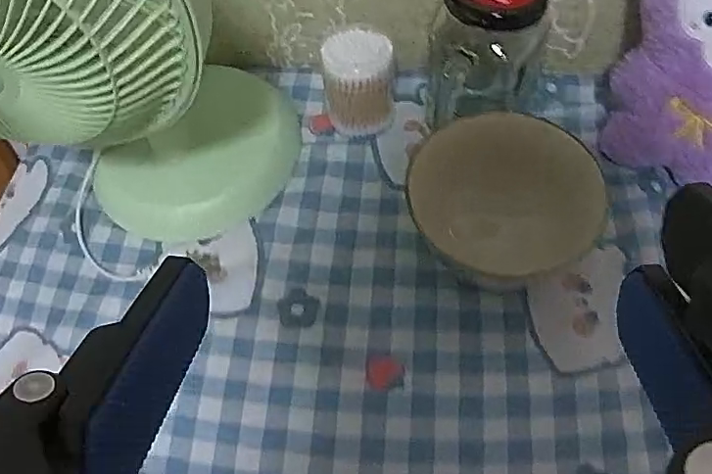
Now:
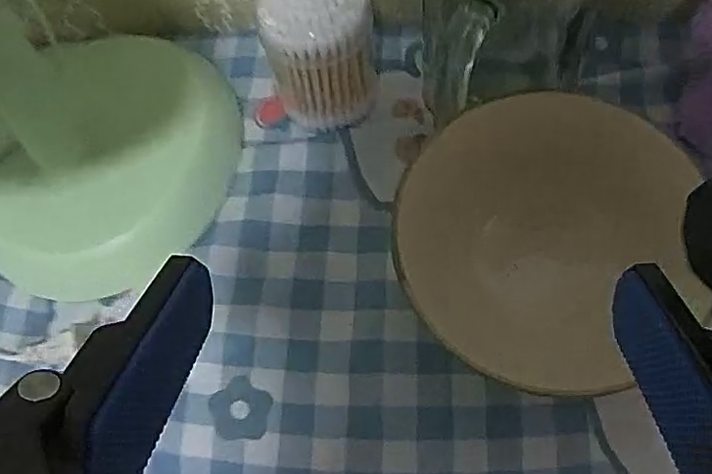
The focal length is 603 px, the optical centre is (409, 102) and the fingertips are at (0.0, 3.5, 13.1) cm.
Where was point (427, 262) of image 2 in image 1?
[431, 216]
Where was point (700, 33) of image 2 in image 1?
[615, 80]
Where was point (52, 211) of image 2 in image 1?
[164, 179]
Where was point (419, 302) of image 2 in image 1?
[430, 238]
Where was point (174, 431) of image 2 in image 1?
[250, 324]
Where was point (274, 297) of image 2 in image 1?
[323, 239]
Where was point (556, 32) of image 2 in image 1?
[513, 76]
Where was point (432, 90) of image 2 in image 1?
[431, 114]
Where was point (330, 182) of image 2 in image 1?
[362, 170]
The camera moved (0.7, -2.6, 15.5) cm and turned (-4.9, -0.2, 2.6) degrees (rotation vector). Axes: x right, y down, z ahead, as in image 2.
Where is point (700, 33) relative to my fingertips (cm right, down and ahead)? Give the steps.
Same point in image 1: (615, 80)
Lens distortion: too large to triangulate
Depth ≈ 28.9 cm
Right of the camera ≈ 15.3 cm
Down from the camera ≈ -3.6 cm
From the fingertips = (right, down, depth) − fingertips = (15.3, -3.6, 28.9) − (0.0, 3.5, 13.1) = (15.3, -7.1, 15.8) cm
Would closing now pinch that exact spot? no
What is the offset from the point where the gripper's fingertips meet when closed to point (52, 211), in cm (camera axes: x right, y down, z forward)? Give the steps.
Same point in image 1: (164, 179)
Lens distortion: too large to triangulate
Depth ≈ 26.5 cm
Right of the camera ≈ -18.2 cm
Down from the camera ≈ 5.5 cm
From the fingertips = (right, down, depth) − fingertips = (-18.2, 5.5, 26.5) − (0.0, 3.5, 13.1) = (-18.2, 2.0, 13.4) cm
Would closing now pinch that exact spot? no
